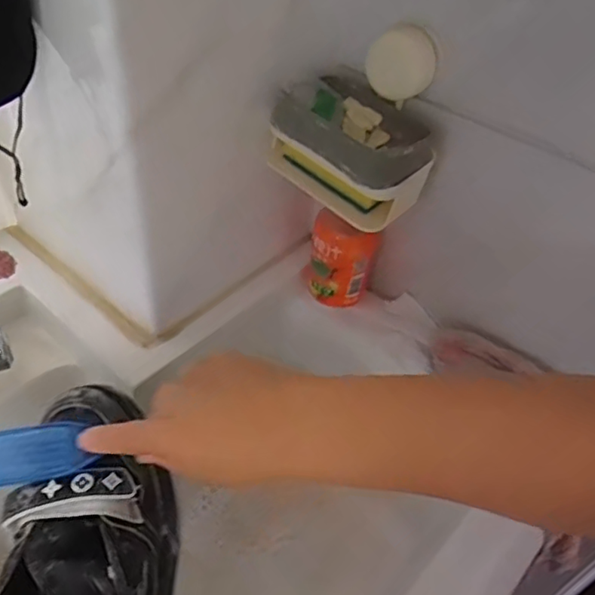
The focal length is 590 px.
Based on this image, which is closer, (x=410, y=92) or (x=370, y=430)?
(x=370, y=430)

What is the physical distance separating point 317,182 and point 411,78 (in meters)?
0.116

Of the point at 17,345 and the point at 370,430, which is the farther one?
the point at 17,345

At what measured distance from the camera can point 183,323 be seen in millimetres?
586

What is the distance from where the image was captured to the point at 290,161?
21.42 inches

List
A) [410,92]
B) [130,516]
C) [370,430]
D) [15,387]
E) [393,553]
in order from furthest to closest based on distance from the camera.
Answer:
[393,553] > [15,387] > [410,92] > [130,516] > [370,430]

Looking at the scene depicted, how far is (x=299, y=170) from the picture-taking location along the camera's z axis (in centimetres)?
54.3

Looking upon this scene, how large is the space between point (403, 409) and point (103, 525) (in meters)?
0.217

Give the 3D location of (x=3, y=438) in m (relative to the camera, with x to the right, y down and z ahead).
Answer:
(-0.213, 0.102, 0.414)

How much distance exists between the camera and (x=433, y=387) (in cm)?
33.3

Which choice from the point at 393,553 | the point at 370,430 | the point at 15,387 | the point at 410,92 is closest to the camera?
the point at 370,430

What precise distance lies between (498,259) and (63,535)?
1.419ft

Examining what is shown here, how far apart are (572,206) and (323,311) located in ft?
0.887

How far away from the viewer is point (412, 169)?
0.491 m

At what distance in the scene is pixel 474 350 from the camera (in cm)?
58.6

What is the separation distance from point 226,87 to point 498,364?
1.169 feet

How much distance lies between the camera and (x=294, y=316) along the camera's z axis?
25.84 inches

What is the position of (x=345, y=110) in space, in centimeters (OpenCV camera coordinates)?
(4.3, -16.9, 53.5)

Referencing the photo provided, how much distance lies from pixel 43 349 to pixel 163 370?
150mm

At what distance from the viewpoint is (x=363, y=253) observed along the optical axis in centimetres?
60.8

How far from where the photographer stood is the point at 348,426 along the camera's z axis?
328 mm

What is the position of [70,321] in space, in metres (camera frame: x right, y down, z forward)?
(-0.233, 0.025, 0.590)

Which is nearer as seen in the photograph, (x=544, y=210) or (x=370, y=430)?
(x=370, y=430)
